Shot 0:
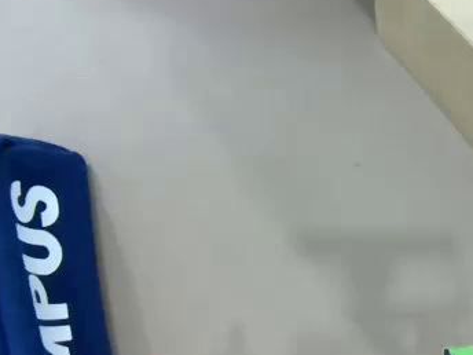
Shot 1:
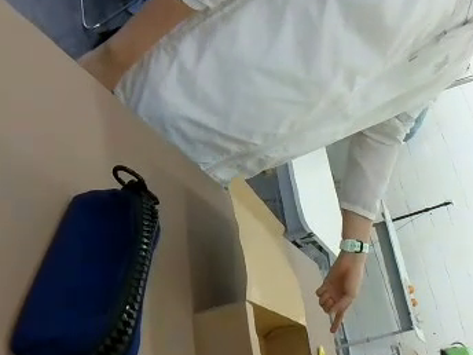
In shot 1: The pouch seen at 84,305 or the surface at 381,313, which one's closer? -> The pouch seen at 84,305 is nearer.
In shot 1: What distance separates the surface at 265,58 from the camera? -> The depth is 28.9 inches.
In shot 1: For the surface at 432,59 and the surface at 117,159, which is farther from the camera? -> The surface at 432,59 lies farther out.
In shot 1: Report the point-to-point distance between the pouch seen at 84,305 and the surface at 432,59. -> Estimated: 25.9 inches.
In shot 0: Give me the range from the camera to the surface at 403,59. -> The camera is 9.8 inches from the surface at 403,59.
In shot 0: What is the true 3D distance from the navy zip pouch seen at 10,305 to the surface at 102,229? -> Around 3.3 inches.
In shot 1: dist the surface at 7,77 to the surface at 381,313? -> It's about 159.5 inches.
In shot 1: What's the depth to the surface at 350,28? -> It's roughly 27.6 inches from the lens.
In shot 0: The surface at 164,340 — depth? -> Looks like 10.1 inches.
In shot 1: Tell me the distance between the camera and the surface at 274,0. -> 27.8 inches or so.
